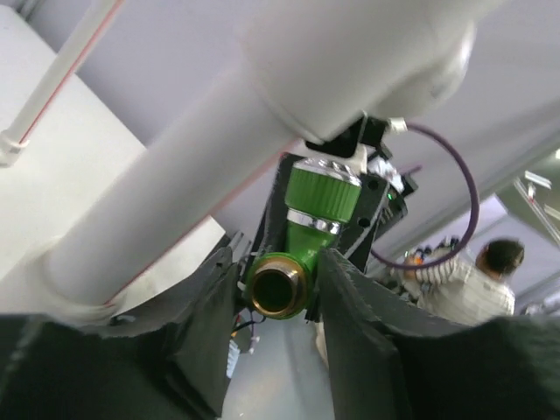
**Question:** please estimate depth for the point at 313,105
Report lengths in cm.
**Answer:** 7.5 cm.

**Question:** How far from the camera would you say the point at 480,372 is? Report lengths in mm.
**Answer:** 41 mm.

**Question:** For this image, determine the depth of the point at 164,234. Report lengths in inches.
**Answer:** 3.9 in.

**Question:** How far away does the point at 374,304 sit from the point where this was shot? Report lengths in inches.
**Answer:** 3.3 in.

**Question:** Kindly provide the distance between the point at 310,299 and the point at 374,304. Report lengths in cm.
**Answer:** 7.4 cm.

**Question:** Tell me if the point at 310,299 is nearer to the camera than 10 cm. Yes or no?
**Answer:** No.

